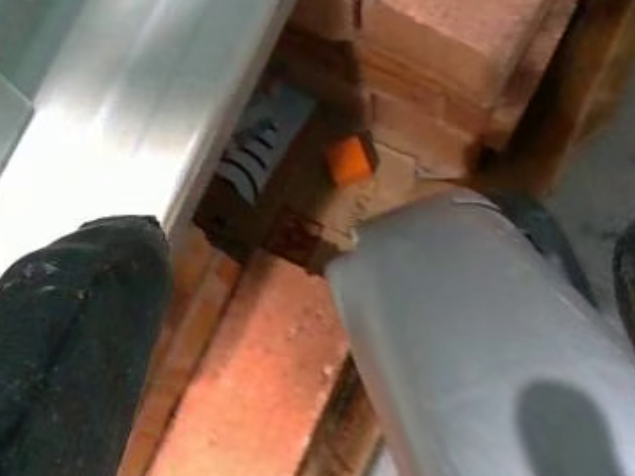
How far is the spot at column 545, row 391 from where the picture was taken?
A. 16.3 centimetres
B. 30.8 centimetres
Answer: A
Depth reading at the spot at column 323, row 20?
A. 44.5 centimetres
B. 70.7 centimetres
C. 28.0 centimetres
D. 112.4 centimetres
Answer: A
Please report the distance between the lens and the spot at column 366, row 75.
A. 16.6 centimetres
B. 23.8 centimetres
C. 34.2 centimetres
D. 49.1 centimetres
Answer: D
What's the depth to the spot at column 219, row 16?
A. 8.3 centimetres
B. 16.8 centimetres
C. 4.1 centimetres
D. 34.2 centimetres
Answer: D
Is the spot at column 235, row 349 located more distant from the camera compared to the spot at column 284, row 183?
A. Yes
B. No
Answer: B
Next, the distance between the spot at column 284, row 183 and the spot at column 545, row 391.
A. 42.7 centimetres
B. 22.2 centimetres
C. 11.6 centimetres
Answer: A
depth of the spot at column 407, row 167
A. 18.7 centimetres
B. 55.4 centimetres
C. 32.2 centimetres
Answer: B
